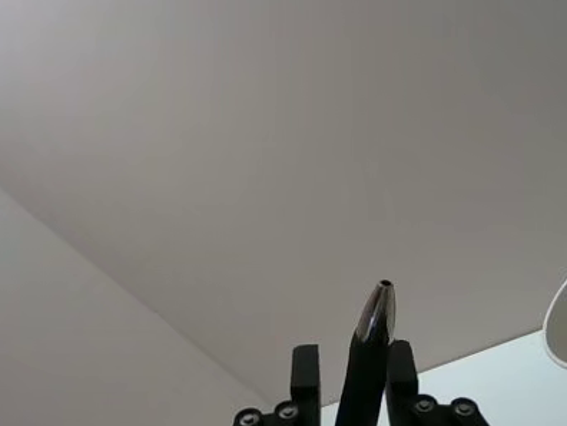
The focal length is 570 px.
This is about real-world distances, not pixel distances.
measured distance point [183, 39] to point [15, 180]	0.446m
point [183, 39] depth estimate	0.490m
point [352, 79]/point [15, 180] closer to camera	point [352, 79]
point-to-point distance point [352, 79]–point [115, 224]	0.446m
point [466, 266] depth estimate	0.511m
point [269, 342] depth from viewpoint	0.792m
